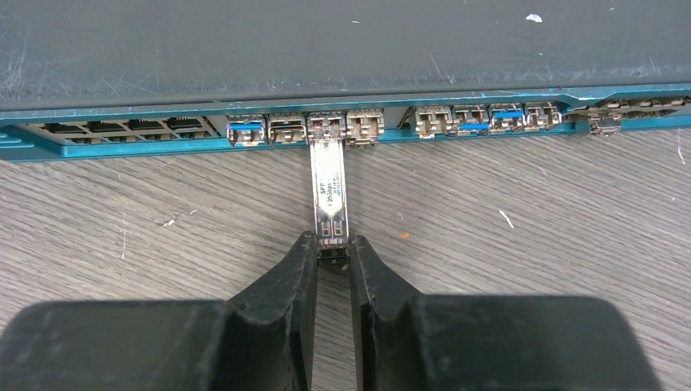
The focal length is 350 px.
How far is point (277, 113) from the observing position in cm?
12.8

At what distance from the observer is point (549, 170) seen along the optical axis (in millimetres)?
166

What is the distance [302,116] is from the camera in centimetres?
13.4

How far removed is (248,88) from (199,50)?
2.4cm

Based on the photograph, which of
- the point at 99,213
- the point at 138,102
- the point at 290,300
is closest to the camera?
the point at 290,300

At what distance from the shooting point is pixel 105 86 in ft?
0.402

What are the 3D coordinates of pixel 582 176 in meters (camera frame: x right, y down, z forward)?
(0.115, -0.011, 0.167)

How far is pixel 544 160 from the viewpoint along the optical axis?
6.55 inches

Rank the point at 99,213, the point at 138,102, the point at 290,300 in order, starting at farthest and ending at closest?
the point at 99,213
the point at 138,102
the point at 290,300

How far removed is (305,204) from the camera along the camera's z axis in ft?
0.510

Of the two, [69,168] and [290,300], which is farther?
[69,168]

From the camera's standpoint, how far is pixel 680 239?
0.166m

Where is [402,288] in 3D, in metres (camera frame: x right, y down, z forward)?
(0.015, 0.022, 0.088)

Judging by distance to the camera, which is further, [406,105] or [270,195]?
[270,195]

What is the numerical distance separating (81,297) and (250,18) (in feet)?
0.430

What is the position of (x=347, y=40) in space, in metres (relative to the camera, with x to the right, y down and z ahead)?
(0.002, -0.059, 0.129)

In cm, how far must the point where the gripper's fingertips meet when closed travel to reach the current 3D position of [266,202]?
3.5

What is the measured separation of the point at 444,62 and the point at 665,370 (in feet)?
0.553

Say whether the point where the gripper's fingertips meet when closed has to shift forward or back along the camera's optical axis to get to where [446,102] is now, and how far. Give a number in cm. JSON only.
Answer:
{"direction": "back", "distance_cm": 2.4}

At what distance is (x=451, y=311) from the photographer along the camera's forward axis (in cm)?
3.4

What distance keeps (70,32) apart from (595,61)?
0.194 metres

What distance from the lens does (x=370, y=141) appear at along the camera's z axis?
147 millimetres

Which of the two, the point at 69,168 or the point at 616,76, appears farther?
the point at 69,168

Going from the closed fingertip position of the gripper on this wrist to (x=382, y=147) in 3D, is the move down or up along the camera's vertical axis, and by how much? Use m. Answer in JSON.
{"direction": "up", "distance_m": 0.042}

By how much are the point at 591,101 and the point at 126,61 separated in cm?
17.0

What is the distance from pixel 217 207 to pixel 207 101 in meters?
0.049

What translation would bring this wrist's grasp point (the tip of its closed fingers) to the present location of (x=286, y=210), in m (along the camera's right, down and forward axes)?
(-0.021, -0.013, 0.005)
